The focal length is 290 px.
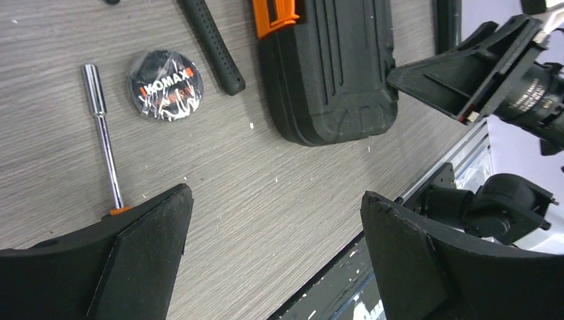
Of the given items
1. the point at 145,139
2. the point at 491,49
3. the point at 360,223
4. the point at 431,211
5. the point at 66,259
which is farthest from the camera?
the point at 431,211

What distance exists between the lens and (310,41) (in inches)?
9.42

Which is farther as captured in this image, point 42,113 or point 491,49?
point 491,49

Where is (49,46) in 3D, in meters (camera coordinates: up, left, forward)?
(0.075, 0.152, 0.185)

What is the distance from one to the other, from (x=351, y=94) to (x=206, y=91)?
13.2 cm

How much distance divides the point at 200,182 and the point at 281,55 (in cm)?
13.1

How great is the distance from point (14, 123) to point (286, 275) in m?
0.26

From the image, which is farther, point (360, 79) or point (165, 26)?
point (360, 79)

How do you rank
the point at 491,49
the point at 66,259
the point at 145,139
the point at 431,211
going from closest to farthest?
the point at 66,259
the point at 145,139
the point at 491,49
the point at 431,211

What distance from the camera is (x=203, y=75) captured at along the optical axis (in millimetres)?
249

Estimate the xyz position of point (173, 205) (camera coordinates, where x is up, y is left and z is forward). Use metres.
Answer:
(-0.019, 0.046, 0.122)

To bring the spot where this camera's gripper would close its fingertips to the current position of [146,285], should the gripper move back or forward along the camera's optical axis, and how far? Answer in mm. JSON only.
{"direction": "back", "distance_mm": 51}

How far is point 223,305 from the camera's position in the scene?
0.878 ft

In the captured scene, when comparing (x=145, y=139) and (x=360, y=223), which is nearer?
(x=145, y=139)

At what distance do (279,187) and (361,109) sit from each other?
0.372 ft

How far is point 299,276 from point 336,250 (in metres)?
0.06

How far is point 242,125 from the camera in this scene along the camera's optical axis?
0.897 feet

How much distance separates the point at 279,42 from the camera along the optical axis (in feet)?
0.82

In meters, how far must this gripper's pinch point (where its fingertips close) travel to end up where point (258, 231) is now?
0.15

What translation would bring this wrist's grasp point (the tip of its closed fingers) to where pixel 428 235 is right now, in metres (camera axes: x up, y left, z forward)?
(-0.004, -0.047, -0.064)

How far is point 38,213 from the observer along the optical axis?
18.5 centimetres

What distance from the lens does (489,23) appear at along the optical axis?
296 mm

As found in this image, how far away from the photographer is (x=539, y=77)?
10.49 inches

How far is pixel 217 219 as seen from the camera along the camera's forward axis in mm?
261

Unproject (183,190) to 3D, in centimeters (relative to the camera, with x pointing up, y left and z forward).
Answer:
(-1.4, 4.7, 13.6)

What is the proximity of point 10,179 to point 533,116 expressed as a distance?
1.409 ft

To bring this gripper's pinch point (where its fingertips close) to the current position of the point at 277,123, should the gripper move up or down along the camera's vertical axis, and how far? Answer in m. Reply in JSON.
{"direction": "up", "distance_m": 0.055}
